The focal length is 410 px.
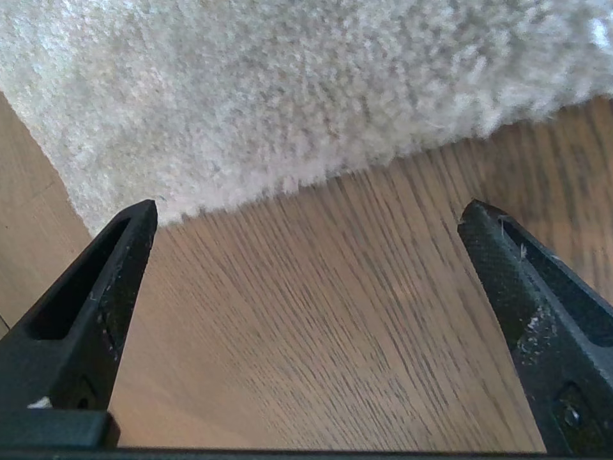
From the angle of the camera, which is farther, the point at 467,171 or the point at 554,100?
the point at 467,171

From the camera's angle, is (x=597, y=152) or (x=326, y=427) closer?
(x=597, y=152)

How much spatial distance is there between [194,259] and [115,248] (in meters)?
0.128

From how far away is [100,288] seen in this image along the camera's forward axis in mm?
82

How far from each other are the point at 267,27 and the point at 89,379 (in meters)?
0.101

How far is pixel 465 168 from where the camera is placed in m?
0.119

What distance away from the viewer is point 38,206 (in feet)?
0.982

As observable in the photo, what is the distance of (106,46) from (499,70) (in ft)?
0.466

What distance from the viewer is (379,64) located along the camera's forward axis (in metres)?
0.106

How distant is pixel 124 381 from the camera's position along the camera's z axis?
1.284ft

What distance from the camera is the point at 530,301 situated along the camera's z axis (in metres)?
0.086

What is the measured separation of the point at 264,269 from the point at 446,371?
0.088 metres

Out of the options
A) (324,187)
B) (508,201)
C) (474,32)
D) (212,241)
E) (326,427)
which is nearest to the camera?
(474,32)

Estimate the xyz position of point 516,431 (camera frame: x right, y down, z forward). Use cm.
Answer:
(7.8, 7.5, 15.7)

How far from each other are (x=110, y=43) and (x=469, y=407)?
20.1 centimetres

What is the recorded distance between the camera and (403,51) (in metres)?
0.102

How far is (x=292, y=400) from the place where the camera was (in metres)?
0.237

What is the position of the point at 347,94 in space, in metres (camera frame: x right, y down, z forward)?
(0.011, -0.037, 0.115)

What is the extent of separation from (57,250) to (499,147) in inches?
13.16

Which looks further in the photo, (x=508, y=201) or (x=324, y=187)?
(x=324, y=187)

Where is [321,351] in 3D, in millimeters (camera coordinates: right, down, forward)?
(7, 59, 199)

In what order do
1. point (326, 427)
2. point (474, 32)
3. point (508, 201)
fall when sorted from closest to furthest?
point (474, 32)
point (508, 201)
point (326, 427)

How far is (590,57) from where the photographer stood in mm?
87
